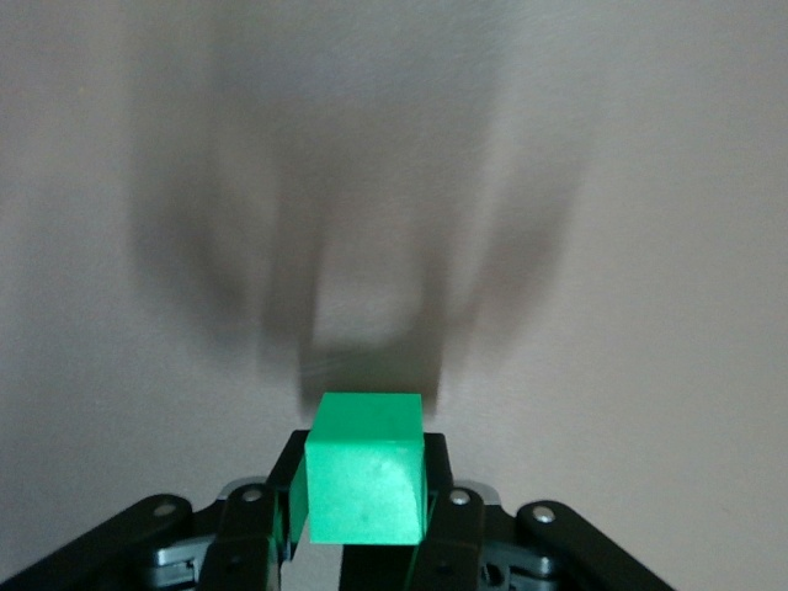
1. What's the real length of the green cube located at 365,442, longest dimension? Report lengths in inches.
I make the green cube located at 365,442 about 1.8 inches.
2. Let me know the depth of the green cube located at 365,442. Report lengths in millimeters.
Estimated at 131 millimeters.
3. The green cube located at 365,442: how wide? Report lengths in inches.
Around 1.3 inches across.
